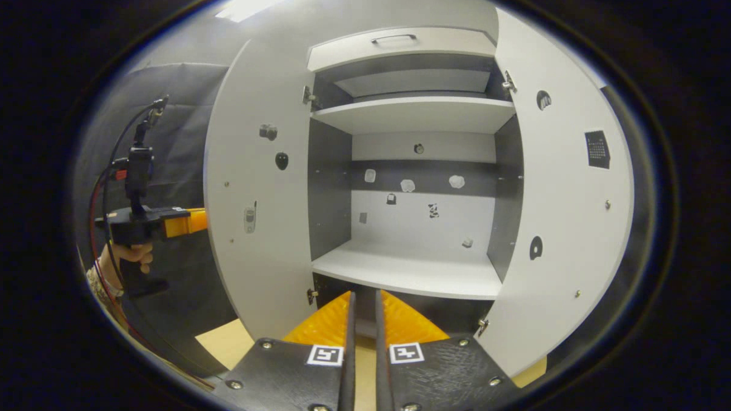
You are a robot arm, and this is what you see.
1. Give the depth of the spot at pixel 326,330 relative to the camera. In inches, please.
About 3.2in
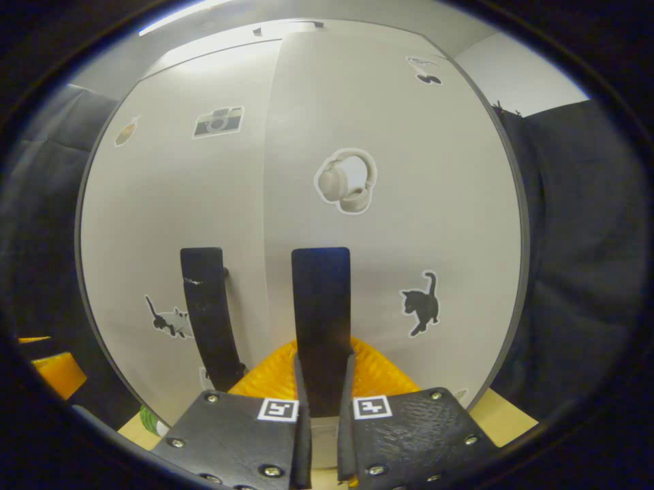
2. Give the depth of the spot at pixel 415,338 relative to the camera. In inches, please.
About 5.9in
